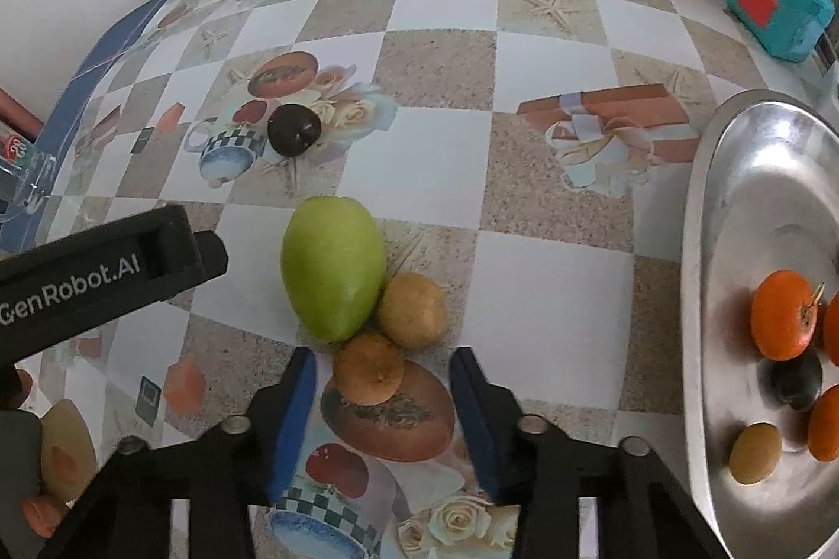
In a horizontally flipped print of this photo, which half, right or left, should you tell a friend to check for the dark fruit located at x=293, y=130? Right.
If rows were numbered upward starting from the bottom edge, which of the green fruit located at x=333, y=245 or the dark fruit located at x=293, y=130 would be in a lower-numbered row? The green fruit.
